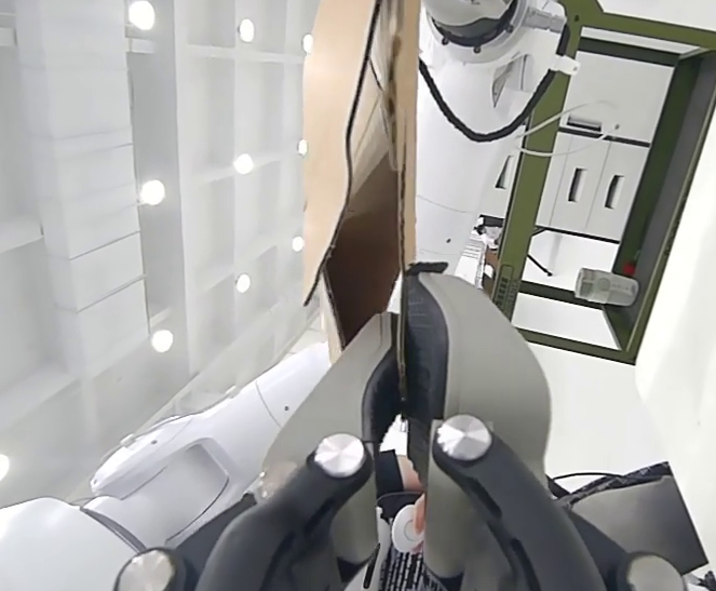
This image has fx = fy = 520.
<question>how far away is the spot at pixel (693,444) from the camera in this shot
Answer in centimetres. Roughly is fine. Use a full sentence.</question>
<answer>The estimated depth of the spot at pixel (693,444) from the camera is 45 centimetres.</answer>
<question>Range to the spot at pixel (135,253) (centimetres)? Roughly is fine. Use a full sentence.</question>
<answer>Along the camera's viewing axis, the spot at pixel (135,253) is 488 centimetres out.</answer>
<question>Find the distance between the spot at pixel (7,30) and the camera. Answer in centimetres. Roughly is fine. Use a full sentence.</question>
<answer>From where the picture was taken, the spot at pixel (7,30) is about 389 centimetres away.</answer>
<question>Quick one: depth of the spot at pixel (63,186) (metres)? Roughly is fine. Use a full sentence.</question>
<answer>Seen from the camera, the spot at pixel (63,186) lies at a depth of 4.25 metres.</answer>
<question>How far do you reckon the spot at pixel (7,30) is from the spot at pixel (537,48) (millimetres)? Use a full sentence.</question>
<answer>As the crow flies, the spot at pixel (7,30) to the spot at pixel (537,48) is 4717 millimetres.</answer>
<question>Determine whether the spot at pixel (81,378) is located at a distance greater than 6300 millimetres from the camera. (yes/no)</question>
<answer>No.</answer>
